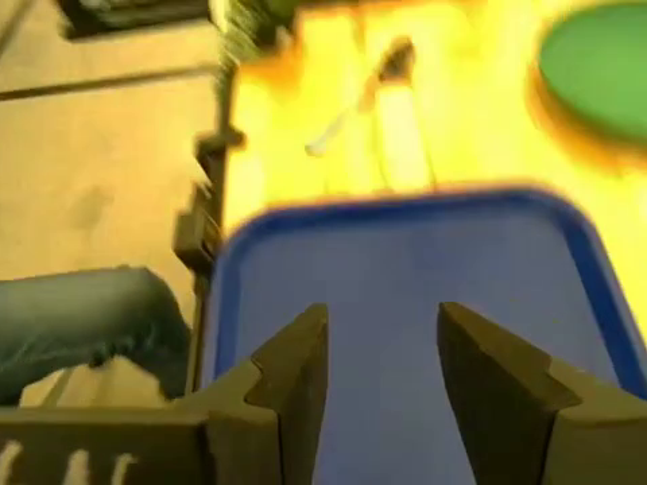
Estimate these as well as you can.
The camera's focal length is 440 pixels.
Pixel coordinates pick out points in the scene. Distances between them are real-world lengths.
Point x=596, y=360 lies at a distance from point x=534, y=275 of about 8.5 centimetres.
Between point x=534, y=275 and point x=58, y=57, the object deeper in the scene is point x=58, y=57.
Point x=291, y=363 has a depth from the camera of 7.2 centimetres.
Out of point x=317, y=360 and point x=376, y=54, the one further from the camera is point x=376, y=54.
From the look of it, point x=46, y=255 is 161.2 centimetres from the camera.
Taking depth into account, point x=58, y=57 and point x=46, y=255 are 132.0 centimetres apart.
